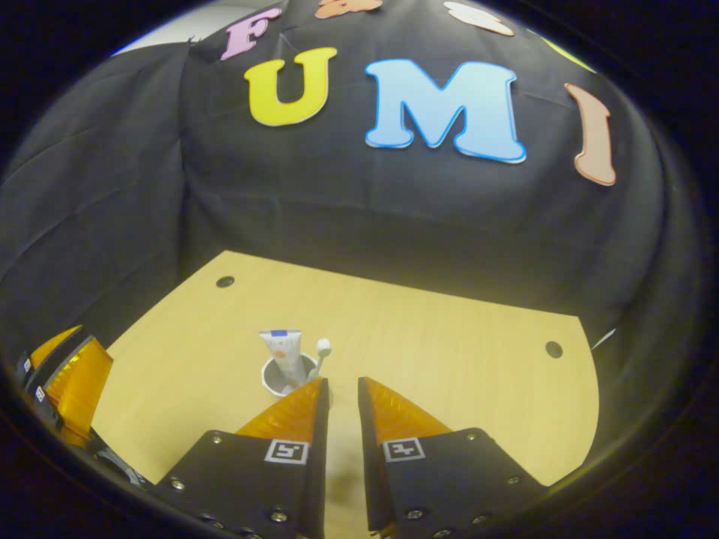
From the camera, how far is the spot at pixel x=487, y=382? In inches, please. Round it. Roughly 14 inches from the viewpoint.
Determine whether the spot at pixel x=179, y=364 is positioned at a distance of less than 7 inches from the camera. No
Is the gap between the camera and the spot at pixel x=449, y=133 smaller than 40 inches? Yes
